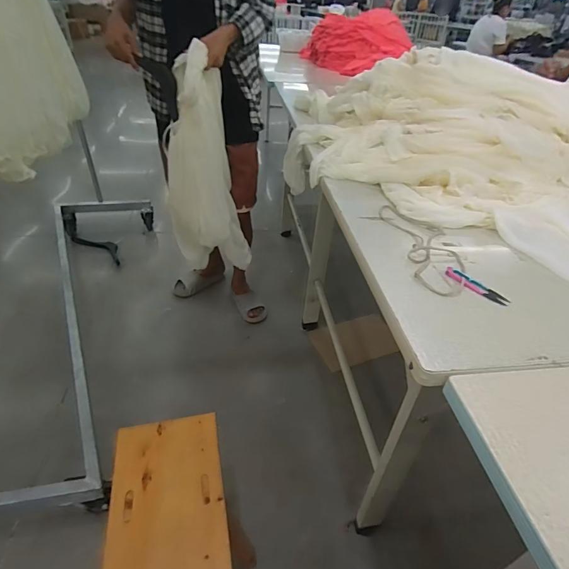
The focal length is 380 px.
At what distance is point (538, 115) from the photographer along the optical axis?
2.922 feet

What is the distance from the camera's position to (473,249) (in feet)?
2.237

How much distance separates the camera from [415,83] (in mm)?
975

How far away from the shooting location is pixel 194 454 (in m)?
0.715

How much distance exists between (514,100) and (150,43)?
97.9 cm

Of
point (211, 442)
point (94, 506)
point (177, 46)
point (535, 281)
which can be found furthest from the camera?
point (177, 46)

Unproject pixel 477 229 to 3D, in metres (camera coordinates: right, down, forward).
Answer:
(0.379, -0.108, 0.739)

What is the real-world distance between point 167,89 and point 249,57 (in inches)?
11.88

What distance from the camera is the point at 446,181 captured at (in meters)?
0.802

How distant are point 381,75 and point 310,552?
1.250m

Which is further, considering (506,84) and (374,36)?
(374,36)

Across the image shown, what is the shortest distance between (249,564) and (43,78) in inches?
46.16

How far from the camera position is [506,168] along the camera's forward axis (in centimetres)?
82.3

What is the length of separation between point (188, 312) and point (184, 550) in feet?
3.388

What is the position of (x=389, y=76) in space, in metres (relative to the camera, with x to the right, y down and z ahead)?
(0.284, -0.561, 1.013)

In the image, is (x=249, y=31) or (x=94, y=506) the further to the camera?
(x=249, y=31)

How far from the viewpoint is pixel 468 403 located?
42.8cm

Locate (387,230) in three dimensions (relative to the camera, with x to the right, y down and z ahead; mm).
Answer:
(197, -105, 721)

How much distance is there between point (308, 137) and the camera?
1.061m

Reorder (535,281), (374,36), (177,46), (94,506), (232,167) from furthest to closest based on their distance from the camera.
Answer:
(374,36)
(232,167)
(177,46)
(94,506)
(535,281)

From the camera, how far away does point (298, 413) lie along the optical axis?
125.7 cm

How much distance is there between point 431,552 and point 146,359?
1030mm

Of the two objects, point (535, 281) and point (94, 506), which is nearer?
point (535, 281)
